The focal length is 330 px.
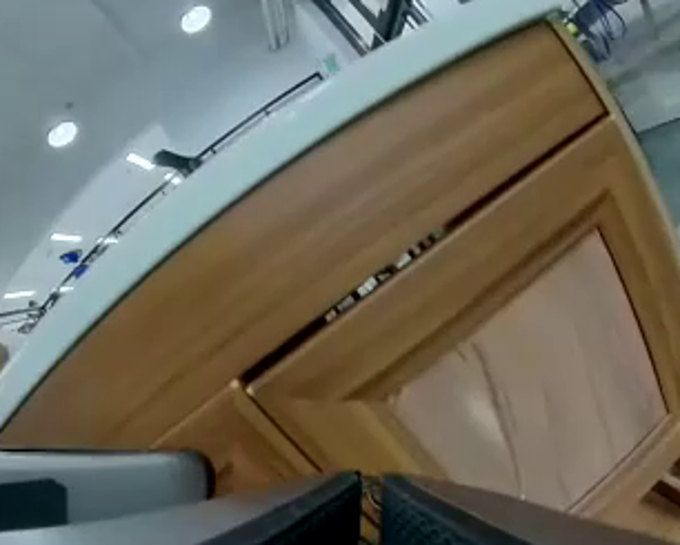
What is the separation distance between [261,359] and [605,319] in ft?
0.703

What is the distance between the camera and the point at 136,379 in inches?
6.47

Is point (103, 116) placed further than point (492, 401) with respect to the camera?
Yes

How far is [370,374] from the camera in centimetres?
16.8

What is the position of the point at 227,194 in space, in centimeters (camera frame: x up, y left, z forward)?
(3.9, 5.5, 16.2)

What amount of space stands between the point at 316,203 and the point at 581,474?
26.3 cm

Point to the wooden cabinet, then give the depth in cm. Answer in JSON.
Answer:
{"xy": [396, 234], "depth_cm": 16.7}

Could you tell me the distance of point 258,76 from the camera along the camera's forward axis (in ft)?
19.816

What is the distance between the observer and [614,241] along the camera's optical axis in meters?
0.172

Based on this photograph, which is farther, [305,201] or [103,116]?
[103,116]

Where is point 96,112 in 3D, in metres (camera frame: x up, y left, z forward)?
(2.892, 4.293, 5.069)

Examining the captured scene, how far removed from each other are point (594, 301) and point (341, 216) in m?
0.166

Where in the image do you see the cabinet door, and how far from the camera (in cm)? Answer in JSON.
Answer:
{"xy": [545, 357], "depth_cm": 17.8}

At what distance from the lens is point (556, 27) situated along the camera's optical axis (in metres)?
0.164

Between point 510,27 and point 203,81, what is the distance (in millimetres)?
7125

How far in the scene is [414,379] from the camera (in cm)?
17.5

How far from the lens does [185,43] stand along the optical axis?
5273 mm

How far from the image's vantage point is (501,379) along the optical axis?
0.178 meters

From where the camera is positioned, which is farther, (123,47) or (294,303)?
(123,47)
